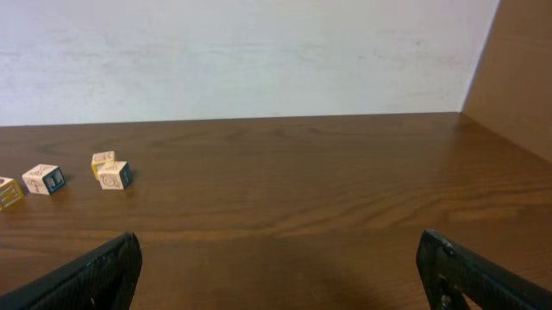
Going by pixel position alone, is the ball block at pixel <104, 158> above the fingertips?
Yep.
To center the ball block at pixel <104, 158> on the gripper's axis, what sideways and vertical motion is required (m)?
0.251 m to the left and 0.105 m down.
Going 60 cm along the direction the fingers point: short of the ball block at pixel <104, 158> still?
nope
